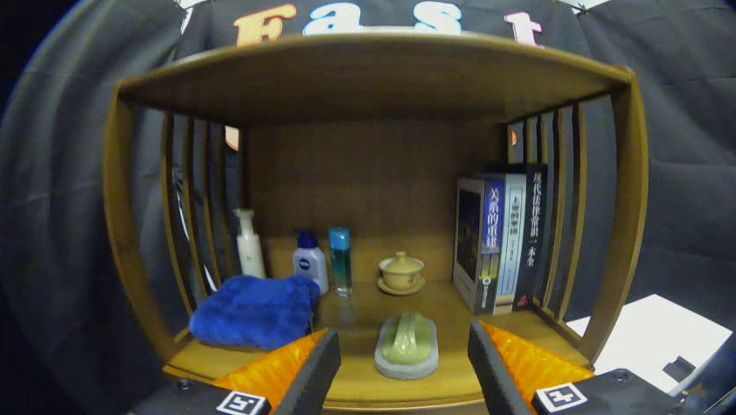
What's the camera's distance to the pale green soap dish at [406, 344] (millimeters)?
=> 281 millimeters.
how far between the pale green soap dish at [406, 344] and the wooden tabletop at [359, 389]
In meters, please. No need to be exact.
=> 0.08 meters.
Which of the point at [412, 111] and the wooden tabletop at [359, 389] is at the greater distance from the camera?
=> The point at [412, 111].
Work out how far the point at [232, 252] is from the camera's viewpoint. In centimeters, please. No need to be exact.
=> 49 centimeters.
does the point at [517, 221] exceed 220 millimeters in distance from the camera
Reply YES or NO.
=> YES.
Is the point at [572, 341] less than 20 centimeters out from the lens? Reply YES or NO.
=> NO.
